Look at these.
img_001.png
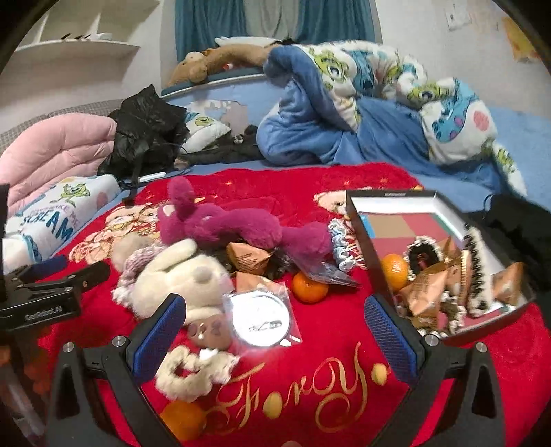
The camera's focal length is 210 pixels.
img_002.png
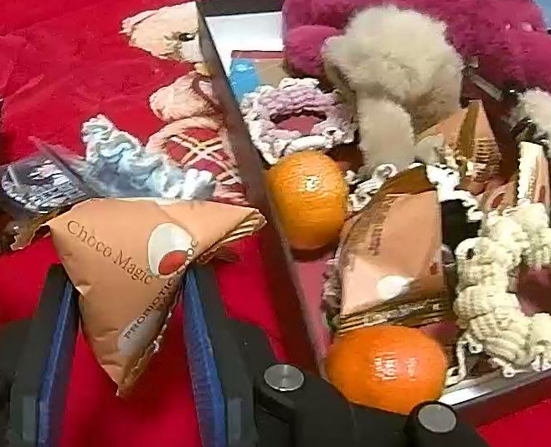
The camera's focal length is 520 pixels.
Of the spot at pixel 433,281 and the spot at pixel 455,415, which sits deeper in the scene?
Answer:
The farther one is the spot at pixel 433,281.
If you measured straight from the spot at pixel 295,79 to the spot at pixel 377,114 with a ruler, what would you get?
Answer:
Roughly 8.6 centimeters in a straight line.
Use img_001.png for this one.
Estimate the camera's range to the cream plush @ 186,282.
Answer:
19.2 centimeters from the camera.
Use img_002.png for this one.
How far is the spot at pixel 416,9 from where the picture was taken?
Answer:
Roughly 24.4 centimeters from the viewpoint.
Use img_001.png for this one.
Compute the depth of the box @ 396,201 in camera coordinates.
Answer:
That's 36.7 centimeters.
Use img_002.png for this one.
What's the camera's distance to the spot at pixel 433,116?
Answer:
Somewhere near 23.3 centimeters.
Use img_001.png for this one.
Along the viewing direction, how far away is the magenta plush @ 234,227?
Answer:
I'd estimate 23.8 centimeters.
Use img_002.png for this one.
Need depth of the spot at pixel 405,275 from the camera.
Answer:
Maybe 17.2 centimeters.
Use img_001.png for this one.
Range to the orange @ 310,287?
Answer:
Approximately 20.5 centimeters.
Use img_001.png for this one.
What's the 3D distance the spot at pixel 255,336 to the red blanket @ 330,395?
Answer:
Looks like 8.6 centimeters.
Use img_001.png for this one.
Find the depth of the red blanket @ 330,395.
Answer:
About 12.1 centimeters from the camera.
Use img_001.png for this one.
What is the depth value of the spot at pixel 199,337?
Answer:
The depth is 16.7 centimeters.
